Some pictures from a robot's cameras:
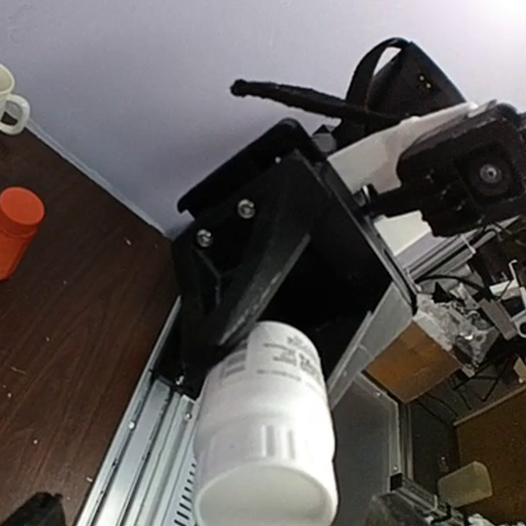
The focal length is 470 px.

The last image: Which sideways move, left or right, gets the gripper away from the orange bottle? Right
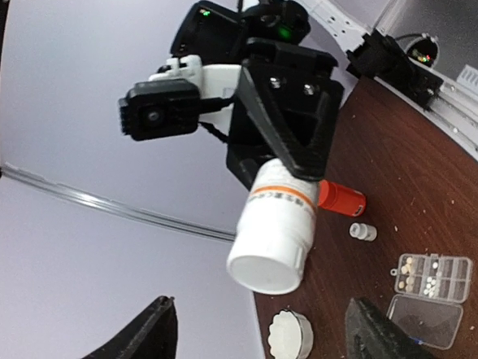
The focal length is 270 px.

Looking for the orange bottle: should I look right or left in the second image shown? Right
